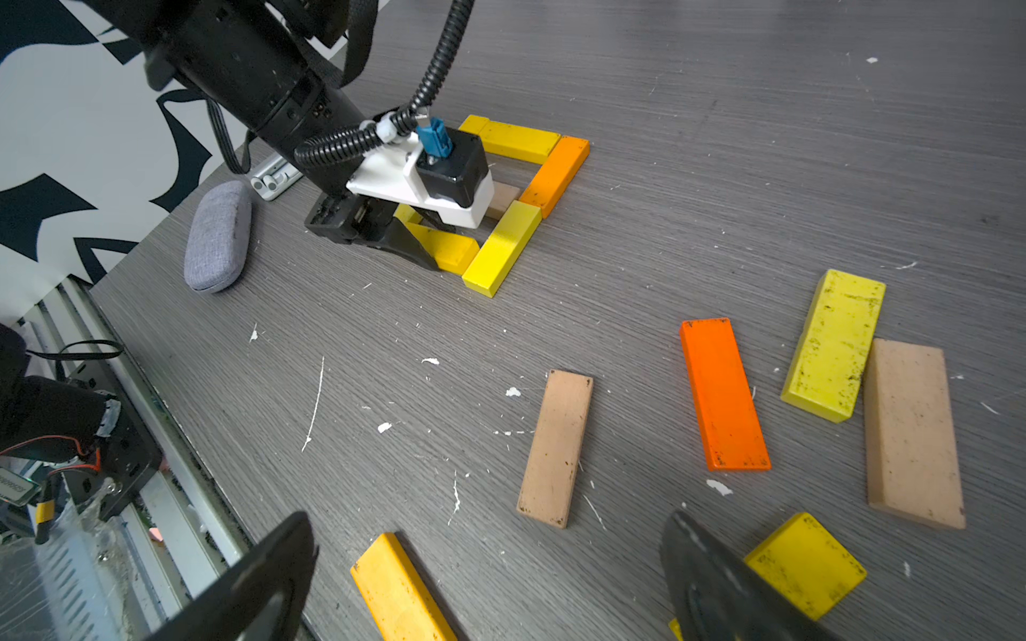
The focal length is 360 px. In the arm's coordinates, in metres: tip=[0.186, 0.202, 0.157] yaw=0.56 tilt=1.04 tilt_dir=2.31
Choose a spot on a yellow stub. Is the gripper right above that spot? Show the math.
Yellow stub: at (828, 364)
Where the gripper would land: (568, 544)
Offset right in the image ~ 0.162 m
Offset up in the image ~ 0.085 m
Image right, in the arm's axes = (cos(yaw), sin(yaw)) = (cos(0.56), sin(0.56)) = (0.847, 0.531)
Image up, in the arm's axes = (-sin(yaw), cos(yaw)) = (-0.531, 0.847)
Move = offset right * image right + offset up * image up = 0.162 * (0.847, 0.531) + 0.085 * (-0.531, 0.847) = (0.092, 0.158) m
Target = tip + move = (0.186, 0.202) + (0.092, 0.158) = (0.278, 0.360) m
Length of the move = sqrt(0.092**2 + 0.158**2) = 0.183 m
Lined up (within 0.02 m)? 0.183 >= 0.02, so no
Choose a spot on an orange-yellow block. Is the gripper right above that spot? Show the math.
Orange-yellow block: at (724, 408)
Where the gripper would land: (568, 544)
Offset right in the image ~ 0.101 m
Offset up in the image ~ 0.065 m
Image right, in the arm's axes = (cos(yaw), sin(yaw)) = (cos(0.56), sin(0.56)) = (0.847, 0.531)
Image up, in the arm's axes = (-sin(yaw), cos(yaw)) = (-0.531, 0.847)
Move = offset right * image right + offset up * image up = 0.101 * (0.847, 0.531) + 0.065 * (-0.531, 0.847) = (0.051, 0.109) m
Target = tip + move = (0.186, 0.202) + (0.051, 0.109) = (0.237, 0.311) m
Length of the move = sqrt(0.051**2 + 0.109**2) = 0.120 m
Lined up (within 0.02 m)? 0.120 >= 0.02, so no
